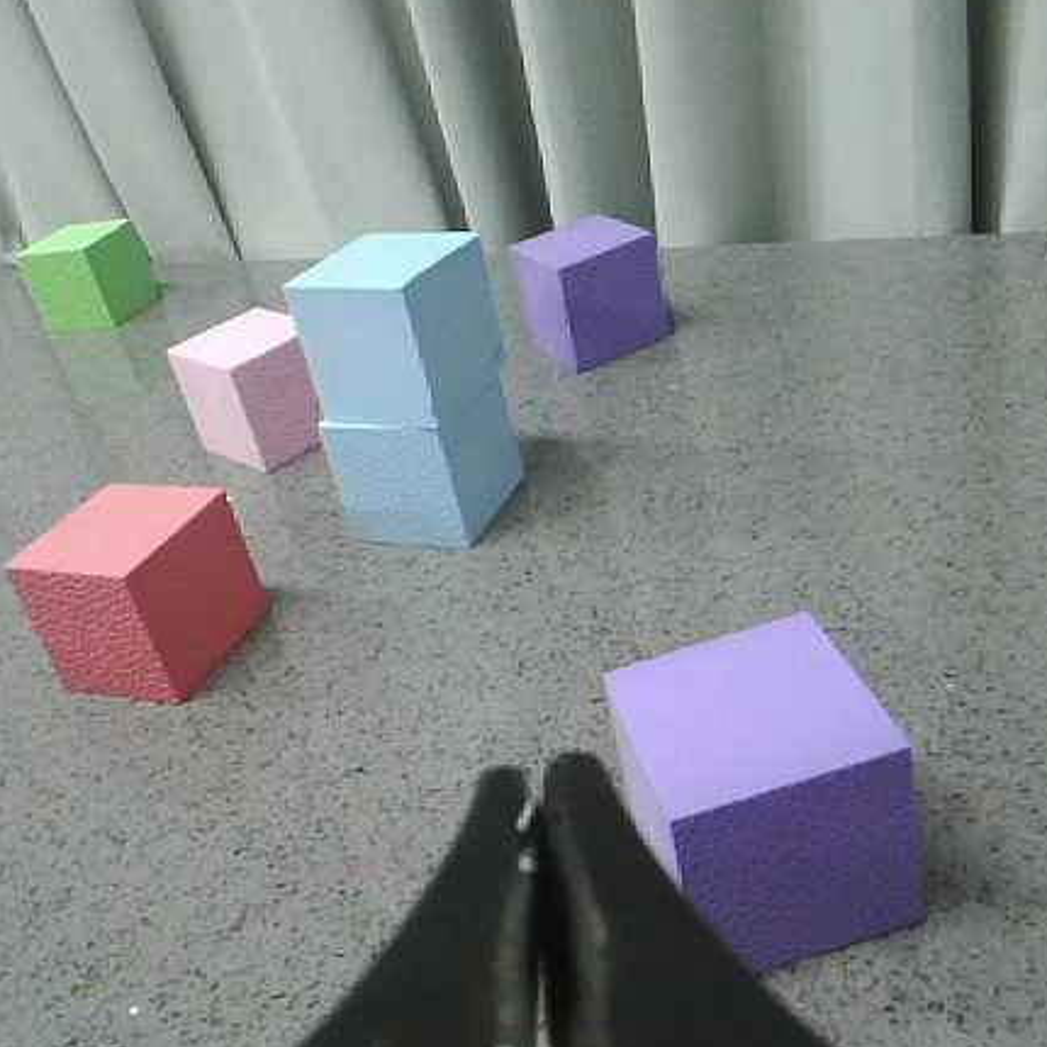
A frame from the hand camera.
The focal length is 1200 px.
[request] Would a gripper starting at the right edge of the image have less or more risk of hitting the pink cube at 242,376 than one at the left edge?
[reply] Less
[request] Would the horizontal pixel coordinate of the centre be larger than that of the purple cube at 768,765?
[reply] No
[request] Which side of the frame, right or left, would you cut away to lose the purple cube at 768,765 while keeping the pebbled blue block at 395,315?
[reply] Right
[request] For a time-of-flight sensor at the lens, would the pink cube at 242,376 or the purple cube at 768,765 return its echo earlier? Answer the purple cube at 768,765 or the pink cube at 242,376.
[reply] The purple cube
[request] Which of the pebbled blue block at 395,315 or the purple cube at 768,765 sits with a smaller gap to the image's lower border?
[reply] The purple cube
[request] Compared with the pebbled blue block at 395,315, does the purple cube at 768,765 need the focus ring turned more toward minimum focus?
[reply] Yes
